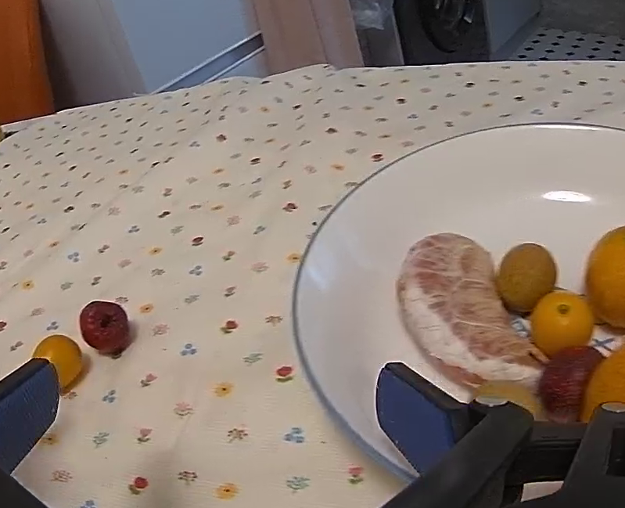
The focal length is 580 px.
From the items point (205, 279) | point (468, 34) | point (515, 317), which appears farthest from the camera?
point (468, 34)

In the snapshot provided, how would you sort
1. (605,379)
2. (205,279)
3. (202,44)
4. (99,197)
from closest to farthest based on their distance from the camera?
(605,379), (205,279), (99,197), (202,44)

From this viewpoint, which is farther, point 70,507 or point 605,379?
point 70,507

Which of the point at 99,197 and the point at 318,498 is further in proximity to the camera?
the point at 99,197

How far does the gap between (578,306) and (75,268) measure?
0.275 m

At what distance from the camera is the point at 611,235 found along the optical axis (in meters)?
0.207

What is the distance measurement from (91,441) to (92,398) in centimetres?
2.6

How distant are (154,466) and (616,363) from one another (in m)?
0.168

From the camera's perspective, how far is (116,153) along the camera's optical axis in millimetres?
457

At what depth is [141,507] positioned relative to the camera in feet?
0.640

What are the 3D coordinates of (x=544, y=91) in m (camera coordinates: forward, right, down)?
(0.391, 0.172, -0.114)

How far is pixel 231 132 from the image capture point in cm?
42.5

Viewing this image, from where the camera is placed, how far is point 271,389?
0.231 m

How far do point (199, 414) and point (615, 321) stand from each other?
0.167 metres

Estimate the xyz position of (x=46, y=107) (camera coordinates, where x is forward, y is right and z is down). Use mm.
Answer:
(1000, -498, -279)

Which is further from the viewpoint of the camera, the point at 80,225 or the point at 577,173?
the point at 80,225

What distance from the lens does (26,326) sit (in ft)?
0.966

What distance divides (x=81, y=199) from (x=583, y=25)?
261.5cm

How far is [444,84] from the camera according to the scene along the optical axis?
43.4 centimetres

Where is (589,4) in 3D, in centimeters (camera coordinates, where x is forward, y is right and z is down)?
(227.2, 130.4, -109.2)

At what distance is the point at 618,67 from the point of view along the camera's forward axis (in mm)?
403

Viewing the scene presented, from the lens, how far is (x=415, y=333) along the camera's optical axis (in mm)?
217

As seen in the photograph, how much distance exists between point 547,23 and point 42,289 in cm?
271.4
